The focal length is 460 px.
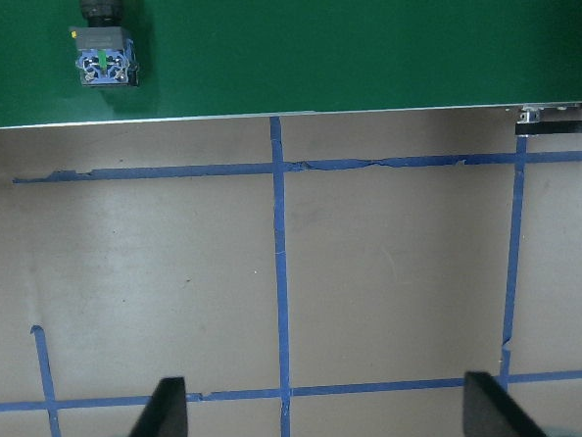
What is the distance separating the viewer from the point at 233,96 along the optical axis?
0.350 meters

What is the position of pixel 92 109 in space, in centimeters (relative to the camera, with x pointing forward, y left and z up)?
(34.8, 15.2, 8.4)

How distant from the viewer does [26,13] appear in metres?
0.334

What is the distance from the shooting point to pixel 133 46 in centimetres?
34.0

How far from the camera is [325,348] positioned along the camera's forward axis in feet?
1.559

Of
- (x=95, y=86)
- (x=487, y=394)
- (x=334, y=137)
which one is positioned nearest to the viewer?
(x=487, y=394)

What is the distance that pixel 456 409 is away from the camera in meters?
0.497

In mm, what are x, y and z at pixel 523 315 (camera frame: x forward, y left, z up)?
(479, -244, -101)

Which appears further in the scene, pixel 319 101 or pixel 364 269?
pixel 364 269

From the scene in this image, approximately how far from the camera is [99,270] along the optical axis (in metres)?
0.447

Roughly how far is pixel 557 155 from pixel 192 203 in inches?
14.09

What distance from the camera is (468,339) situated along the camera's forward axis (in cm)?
48.1

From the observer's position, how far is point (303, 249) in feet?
1.485

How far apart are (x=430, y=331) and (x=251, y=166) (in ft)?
0.830

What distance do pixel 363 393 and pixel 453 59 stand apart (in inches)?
13.45

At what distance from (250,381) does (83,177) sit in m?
0.264

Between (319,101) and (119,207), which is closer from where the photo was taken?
(319,101)

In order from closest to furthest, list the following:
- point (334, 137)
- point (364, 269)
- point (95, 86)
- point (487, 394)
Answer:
point (487, 394), point (95, 86), point (334, 137), point (364, 269)

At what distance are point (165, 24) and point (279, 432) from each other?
1.360ft

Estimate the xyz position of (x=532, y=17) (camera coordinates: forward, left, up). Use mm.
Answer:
(352, -187, 156)

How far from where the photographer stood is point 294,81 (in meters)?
0.350

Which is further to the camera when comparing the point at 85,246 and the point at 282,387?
the point at 282,387

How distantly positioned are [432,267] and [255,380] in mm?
218
